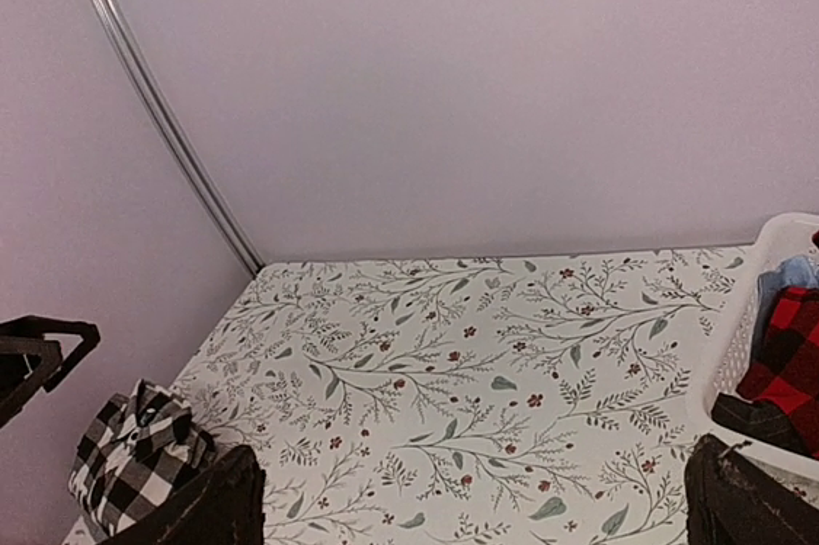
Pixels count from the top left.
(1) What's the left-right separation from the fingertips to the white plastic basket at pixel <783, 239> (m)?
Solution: Should be 0.309 meters to the right.
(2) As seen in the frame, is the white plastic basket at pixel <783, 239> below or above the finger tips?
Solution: In the frame, the white plastic basket at pixel <783, 239> is above the finger tips.
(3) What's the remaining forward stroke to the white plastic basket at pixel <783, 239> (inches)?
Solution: Estimated 12.1 inches.
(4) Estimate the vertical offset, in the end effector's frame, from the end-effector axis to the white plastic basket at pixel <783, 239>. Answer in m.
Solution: It's 0.107 meters down in the gripper's frame.
